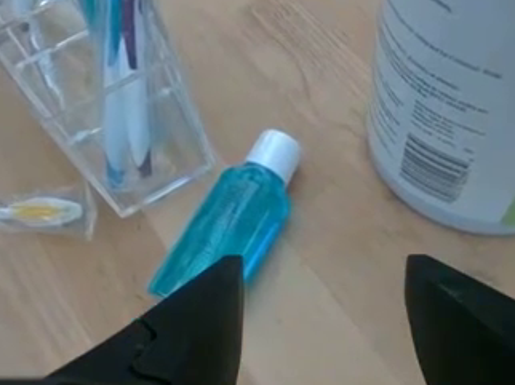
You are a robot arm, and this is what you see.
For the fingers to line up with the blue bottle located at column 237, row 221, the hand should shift 1.1in left.
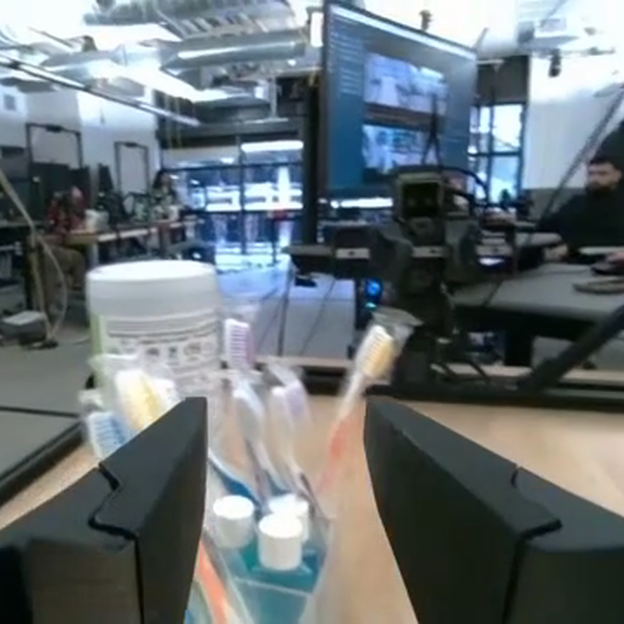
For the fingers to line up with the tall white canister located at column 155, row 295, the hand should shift 2.6in left.
